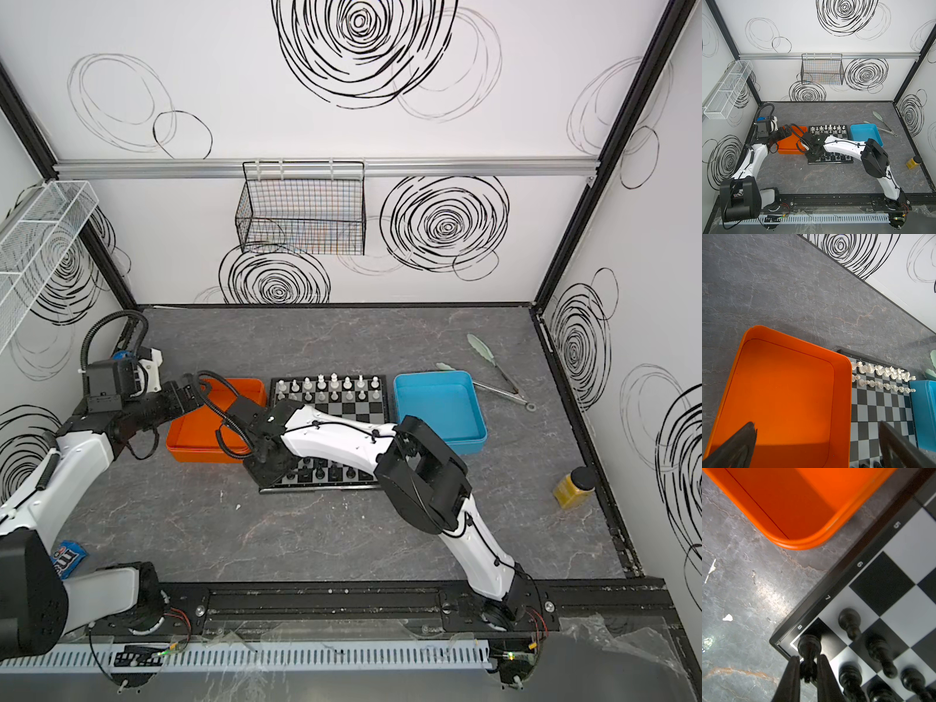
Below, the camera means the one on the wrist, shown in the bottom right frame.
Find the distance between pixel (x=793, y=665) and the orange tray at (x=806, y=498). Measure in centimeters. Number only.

10.4

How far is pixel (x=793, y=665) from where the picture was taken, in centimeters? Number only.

8.1

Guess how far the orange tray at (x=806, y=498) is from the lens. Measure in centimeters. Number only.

10.2

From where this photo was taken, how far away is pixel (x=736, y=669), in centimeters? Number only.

14.5

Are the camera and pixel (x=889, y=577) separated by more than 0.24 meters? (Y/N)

N

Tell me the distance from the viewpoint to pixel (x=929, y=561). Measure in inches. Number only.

3.9

